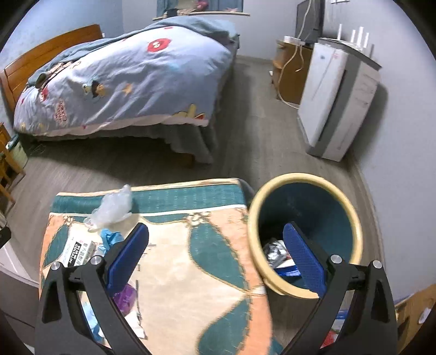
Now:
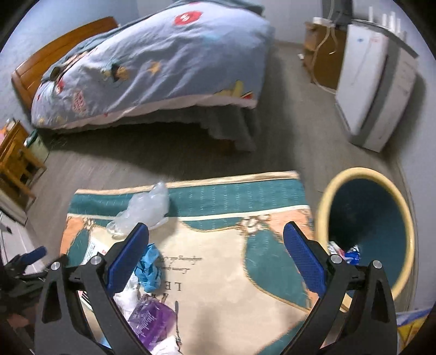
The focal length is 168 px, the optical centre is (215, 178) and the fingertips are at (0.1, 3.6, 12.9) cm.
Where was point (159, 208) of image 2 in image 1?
[124, 205]
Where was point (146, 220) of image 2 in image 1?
[113, 214]
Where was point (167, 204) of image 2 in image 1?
[131, 203]
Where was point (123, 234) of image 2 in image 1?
[97, 228]
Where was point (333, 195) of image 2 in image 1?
[265, 195]
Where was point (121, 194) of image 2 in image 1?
[96, 195]
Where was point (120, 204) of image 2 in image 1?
[95, 203]
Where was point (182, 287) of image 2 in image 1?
[141, 268]
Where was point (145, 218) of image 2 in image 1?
[112, 213]
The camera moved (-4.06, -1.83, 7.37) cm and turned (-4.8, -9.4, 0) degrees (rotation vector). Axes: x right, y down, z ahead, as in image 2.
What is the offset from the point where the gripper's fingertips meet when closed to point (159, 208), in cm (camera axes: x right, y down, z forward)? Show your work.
Same point in image 1: (124, 205)
Lens distortion: too large to triangulate
Depth ≈ 23.0 cm
Right of the camera ≈ -8.1 cm
Down from the camera ≈ 4.3 cm
Offset = (right, down, depth) - fingertips = (-8.1, 4.3, 23.0) - (0.1, 3.6, 12.9) = (-8.2, 0.7, 10.1) cm
Between the fingers? no
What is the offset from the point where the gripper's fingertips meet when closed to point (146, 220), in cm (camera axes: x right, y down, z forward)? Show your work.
Same point in image 1: (113, 214)
Lens distortion: too large to triangulate
Depth ≈ 22.4 cm
Right of the camera ≈ -10.1 cm
Down from the camera ≈ 6.1 cm
Offset = (right, down, depth) - fingertips = (-10.1, 6.1, 22.4) - (0.1, 3.6, 12.9) = (-10.2, 2.5, 9.5) cm
Between the fingers? no
